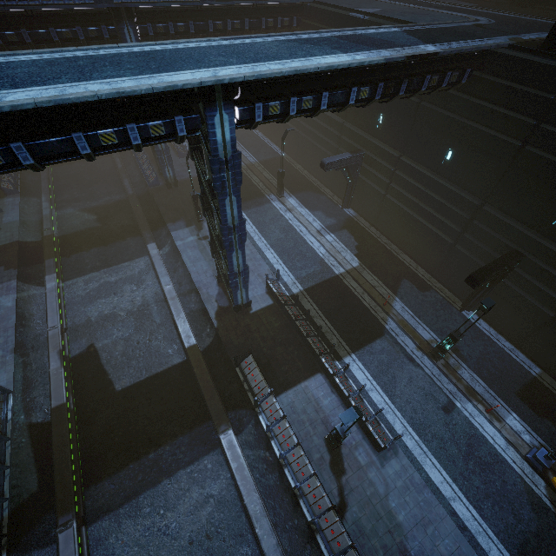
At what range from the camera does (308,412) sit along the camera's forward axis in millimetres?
13469

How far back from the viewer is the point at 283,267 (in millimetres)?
19547

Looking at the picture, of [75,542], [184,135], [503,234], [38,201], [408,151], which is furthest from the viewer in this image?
[38,201]

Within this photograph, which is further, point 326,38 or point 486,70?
point 486,70

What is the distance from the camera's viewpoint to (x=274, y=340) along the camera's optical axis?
15.9 meters

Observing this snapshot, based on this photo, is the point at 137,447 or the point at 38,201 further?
the point at 38,201

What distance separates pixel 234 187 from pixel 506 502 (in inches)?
667

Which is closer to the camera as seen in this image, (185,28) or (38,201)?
(185,28)

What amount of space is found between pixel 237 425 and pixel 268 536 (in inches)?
173

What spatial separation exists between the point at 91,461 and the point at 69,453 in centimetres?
105

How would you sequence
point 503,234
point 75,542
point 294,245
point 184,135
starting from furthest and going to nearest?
point 294,245 > point 503,234 > point 75,542 > point 184,135

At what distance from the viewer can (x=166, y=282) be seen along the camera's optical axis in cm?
1878

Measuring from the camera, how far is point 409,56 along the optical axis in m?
9.92

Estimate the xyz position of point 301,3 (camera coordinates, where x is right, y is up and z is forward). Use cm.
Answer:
(169, 2015, 2044)

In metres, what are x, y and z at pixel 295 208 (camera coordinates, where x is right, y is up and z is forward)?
(1.54, 6.07, 24.11)

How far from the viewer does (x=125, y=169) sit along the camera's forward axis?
28.9m

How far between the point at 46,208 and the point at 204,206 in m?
18.8

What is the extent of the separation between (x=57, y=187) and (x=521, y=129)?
1388 inches

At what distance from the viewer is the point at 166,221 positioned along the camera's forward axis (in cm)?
2239

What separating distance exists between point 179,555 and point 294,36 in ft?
70.5

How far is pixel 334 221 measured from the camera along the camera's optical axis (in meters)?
23.0

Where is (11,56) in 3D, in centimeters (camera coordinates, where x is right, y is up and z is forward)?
(-807, 672, 842)

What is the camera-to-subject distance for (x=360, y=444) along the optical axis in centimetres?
1266
